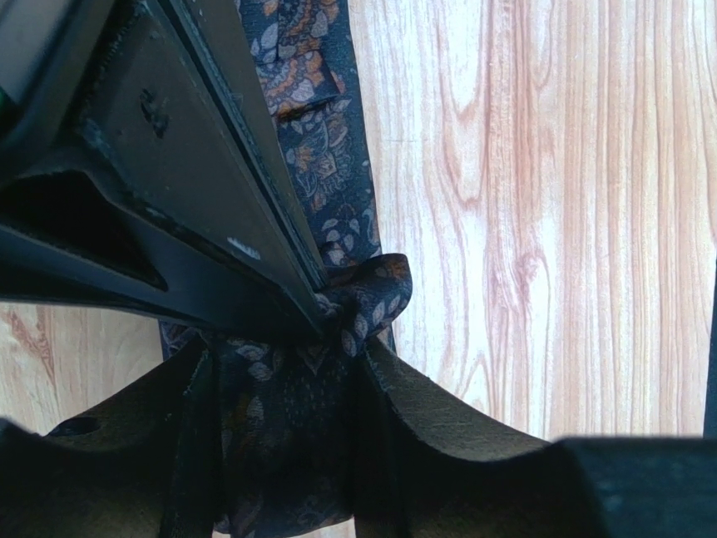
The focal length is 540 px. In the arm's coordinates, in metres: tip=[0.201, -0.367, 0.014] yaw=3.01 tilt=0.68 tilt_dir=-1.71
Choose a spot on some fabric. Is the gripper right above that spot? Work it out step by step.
Fabric: at (288, 416)
Where the gripper would land: (287, 326)
Offset right in the image ≈ 0.000 m
Offset up in the image ≈ -0.010 m
Image right, in the arm's axes = (cos(yaw), sin(yaw)) = (cos(3.01), sin(3.01)) = (-0.991, 0.131)
Image up, in the arm's axes = (-sin(yaw), cos(yaw)) = (-0.131, -0.991)
Move = offset right · image right + offset up · image up = 0.000 · (-0.991, 0.131) + (-0.010) · (-0.131, -0.991) = (0.001, 0.010) m
New position = tip + move = (0.201, -0.367) + (0.001, 0.010) = (0.202, -0.357) m
Length of the move = √(0.001² + 0.010²) = 0.010 m
Lined up (within 0.02 m)? 0.010 < 0.02, so yes
